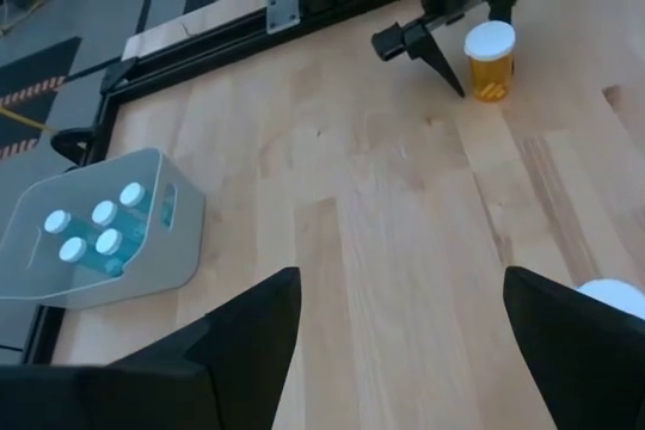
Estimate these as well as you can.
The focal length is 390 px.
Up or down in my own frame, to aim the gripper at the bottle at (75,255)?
Move down.
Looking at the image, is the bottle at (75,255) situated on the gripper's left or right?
Pretty sure it's left.
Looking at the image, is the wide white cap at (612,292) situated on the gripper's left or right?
Pretty sure it's right.
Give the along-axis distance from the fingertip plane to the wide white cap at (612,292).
Around 10.8 centimetres to go.
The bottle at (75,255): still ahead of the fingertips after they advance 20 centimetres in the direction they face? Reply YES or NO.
YES
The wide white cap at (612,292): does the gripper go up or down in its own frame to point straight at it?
The gripper should go down.
